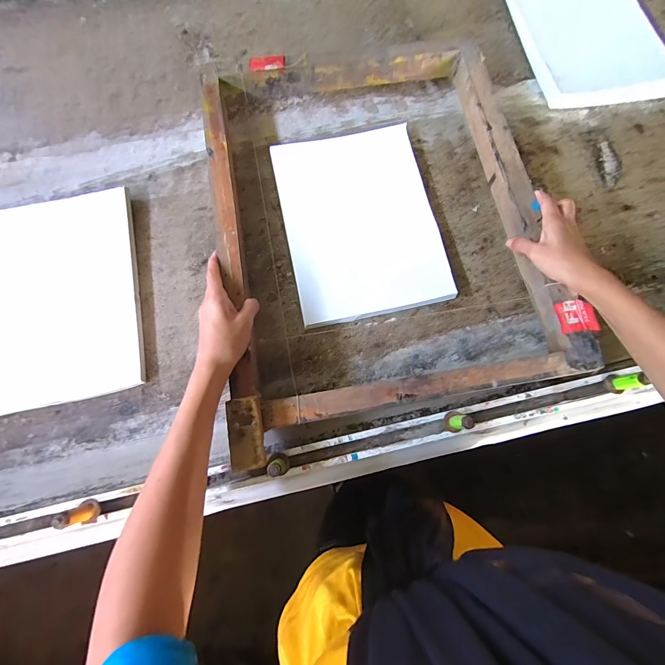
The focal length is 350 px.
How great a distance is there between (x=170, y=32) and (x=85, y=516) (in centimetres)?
70.3

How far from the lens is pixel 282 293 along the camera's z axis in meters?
0.446

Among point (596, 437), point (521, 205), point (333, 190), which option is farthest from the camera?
point (596, 437)

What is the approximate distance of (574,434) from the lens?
1263 millimetres

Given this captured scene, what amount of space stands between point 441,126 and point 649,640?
0.581 m

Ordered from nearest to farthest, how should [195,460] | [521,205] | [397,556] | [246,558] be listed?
[195,460]
[397,556]
[521,205]
[246,558]

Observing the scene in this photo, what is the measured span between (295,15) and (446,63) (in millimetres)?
272

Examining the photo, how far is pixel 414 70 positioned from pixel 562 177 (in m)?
0.267

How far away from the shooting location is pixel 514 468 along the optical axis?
135.7 centimetres

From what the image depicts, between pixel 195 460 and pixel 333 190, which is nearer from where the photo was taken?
pixel 195 460

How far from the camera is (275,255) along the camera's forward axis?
1.507 feet

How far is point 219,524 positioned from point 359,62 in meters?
1.234

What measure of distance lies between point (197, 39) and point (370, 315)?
536mm

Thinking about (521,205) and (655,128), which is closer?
(521,205)

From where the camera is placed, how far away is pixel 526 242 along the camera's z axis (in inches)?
16.13

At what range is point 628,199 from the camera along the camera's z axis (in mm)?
492

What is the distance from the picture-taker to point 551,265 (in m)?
0.381

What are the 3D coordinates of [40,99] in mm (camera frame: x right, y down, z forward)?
(-446, -356, 529)

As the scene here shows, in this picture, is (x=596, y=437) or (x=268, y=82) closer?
(x=268, y=82)

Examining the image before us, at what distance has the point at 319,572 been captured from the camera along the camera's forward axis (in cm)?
42.7

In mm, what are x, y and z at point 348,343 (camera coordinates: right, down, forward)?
(20, 13, 431)

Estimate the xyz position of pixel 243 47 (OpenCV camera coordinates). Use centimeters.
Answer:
(-14.3, -45.7, 55.5)

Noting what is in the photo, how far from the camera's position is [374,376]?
419mm
